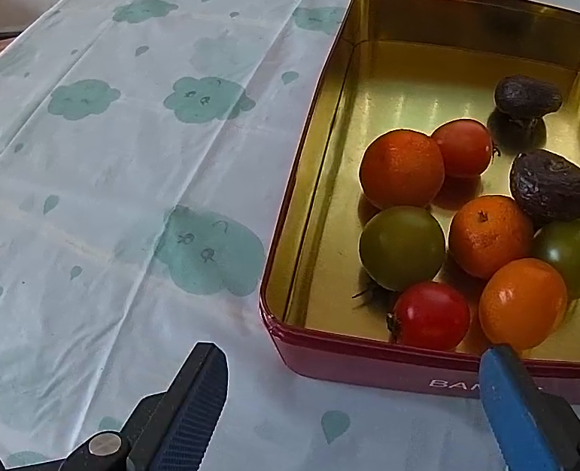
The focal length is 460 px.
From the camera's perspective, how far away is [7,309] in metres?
0.223

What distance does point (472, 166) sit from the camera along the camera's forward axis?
21.3 centimetres

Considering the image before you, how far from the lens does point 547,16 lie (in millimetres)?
243

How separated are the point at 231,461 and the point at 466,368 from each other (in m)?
0.100

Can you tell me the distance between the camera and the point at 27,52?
37.7 cm

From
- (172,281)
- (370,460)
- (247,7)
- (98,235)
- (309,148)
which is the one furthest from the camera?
(247,7)

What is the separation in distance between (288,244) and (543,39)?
0.230m

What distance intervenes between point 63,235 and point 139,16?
23.2 centimetres

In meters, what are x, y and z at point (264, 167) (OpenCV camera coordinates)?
(-0.014, -0.037, 0.251)

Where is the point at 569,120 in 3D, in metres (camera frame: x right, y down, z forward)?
(0.174, -0.074, 0.247)

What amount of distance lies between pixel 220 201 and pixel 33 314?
0.120 meters

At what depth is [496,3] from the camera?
0.821 ft

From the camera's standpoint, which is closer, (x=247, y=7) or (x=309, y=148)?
(x=309, y=148)

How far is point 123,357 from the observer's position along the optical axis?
7.92 inches

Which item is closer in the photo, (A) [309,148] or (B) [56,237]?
(A) [309,148]

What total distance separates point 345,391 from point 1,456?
0.175 m

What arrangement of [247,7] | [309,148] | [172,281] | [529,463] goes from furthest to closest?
[247,7]
[172,281]
[309,148]
[529,463]

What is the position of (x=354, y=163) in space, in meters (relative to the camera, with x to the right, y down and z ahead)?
(0.034, -0.038, 0.244)

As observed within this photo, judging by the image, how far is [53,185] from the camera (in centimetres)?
26.9

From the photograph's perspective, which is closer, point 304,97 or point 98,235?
point 98,235

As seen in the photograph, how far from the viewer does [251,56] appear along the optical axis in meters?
0.311

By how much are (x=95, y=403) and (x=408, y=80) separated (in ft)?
0.840

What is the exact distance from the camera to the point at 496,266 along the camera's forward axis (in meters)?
0.177
